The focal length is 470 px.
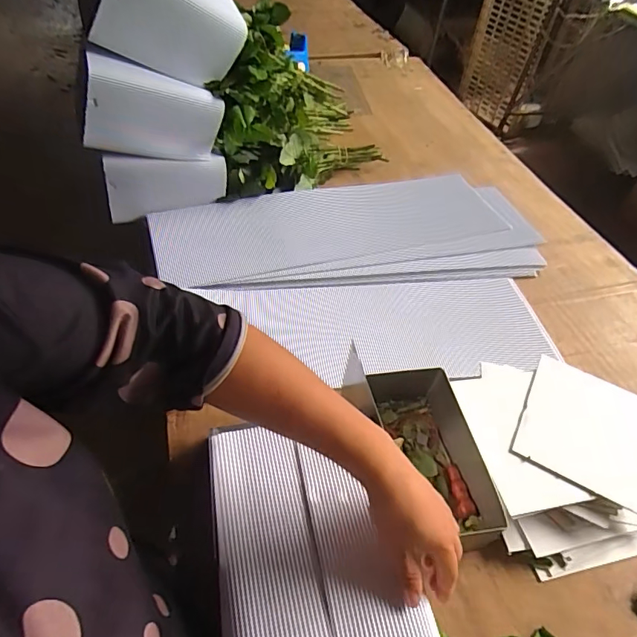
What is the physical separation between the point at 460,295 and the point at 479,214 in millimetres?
241

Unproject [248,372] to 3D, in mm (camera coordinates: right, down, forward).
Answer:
(-50, 39, 336)

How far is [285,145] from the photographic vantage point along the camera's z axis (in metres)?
0.934

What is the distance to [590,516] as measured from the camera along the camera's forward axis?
53.5 cm

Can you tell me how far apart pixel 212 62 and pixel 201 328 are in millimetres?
672

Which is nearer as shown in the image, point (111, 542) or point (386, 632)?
point (111, 542)

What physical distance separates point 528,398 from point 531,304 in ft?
0.888

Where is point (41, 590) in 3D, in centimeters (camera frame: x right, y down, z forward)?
(-13.6, 13.4, 23.0)

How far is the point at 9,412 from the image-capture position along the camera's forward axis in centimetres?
25.2

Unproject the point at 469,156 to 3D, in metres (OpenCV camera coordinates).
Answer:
(0.378, -0.405, 1.169)

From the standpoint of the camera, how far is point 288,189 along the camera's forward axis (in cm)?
98.0

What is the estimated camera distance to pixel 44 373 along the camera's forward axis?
0.870ft

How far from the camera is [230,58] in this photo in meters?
0.802

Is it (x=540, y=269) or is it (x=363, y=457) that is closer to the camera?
(x=363, y=457)

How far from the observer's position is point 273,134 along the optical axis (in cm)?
94.3

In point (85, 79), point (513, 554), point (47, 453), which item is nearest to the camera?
point (47, 453)

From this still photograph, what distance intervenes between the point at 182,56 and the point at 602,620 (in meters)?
0.987

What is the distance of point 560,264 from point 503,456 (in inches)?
20.34

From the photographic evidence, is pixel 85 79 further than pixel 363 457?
Yes

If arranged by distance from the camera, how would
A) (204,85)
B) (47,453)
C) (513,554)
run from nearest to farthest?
(47,453)
(513,554)
(204,85)

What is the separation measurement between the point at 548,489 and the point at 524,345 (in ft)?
1.012

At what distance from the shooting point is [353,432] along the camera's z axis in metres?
0.340

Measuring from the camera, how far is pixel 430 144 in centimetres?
120.5
